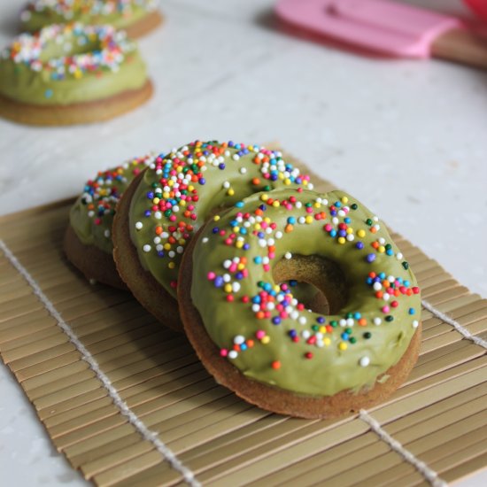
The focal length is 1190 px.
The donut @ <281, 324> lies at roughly 36 centimetres from the camera.
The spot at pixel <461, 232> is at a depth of 47 centimetres.
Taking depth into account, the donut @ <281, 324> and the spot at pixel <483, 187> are 19 centimetres apart.
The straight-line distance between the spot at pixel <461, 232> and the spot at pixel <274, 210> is 12 centimetres.
